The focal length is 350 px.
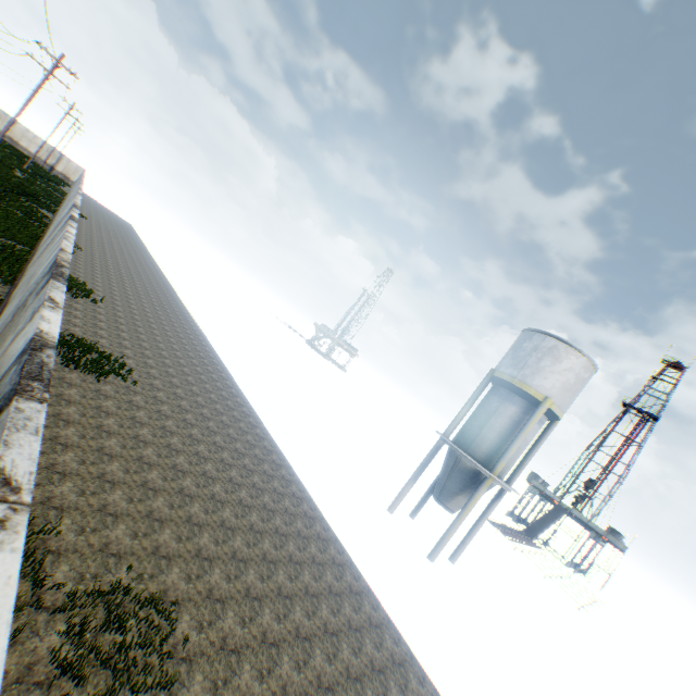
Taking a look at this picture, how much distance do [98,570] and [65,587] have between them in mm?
587

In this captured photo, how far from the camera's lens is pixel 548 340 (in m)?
17.8

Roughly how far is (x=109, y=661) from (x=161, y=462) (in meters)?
5.44

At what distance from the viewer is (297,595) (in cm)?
877

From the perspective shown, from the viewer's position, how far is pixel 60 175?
5966cm

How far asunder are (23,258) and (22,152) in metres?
57.8

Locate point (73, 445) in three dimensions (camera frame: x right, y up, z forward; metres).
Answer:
(-6.51, -2.31, 8.25)

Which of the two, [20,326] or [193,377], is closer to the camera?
[20,326]

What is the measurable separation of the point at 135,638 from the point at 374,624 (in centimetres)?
670

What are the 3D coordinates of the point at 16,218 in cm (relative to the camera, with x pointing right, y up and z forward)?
(-1905, 747, 2002)

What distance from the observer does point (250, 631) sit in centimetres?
701

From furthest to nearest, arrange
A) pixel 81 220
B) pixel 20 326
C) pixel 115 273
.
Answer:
pixel 81 220
pixel 115 273
pixel 20 326

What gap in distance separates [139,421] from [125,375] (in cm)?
243

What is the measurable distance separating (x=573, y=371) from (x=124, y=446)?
19.0m

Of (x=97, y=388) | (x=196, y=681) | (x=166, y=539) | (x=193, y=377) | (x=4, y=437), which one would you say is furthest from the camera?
(x=193, y=377)

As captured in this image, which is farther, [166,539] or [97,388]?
[97,388]

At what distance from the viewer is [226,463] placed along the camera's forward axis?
12.2 metres

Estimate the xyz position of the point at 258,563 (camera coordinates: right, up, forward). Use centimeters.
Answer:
(-228, -549, 884)

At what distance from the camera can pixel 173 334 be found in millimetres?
21891

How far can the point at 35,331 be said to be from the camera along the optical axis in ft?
12.7

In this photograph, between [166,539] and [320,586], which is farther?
[320,586]

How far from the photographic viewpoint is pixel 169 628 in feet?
19.7

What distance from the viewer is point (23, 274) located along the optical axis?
1273cm
